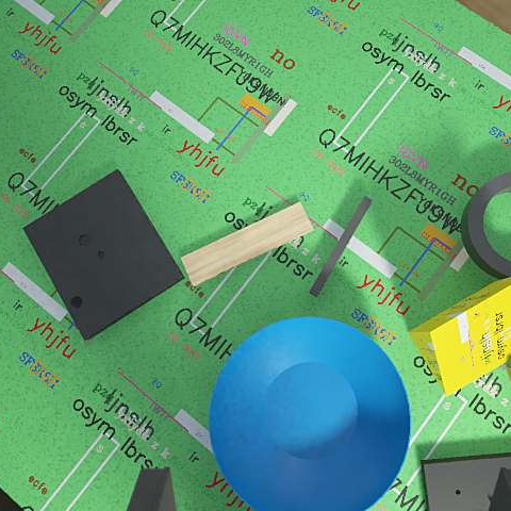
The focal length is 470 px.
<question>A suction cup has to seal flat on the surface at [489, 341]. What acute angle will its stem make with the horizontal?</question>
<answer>36 degrees</answer>
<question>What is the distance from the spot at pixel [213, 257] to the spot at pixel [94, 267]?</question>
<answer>4.7 inches</answer>
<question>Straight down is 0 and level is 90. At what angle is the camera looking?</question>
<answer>12 degrees</answer>
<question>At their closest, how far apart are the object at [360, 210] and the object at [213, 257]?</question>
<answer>1.1 inches</answer>
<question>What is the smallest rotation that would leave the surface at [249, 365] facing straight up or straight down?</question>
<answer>46 degrees</answer>
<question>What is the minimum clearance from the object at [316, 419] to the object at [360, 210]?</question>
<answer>1.4 inches</answer>
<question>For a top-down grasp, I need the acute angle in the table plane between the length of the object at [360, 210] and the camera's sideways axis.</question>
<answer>59 degrees</answer>
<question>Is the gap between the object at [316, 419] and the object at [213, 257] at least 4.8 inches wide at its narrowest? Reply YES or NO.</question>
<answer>NO</answer>
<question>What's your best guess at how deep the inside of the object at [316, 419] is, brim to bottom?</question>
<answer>1.7 inches</answer>
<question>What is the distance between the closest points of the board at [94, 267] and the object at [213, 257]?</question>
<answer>0.2 inches</answer>
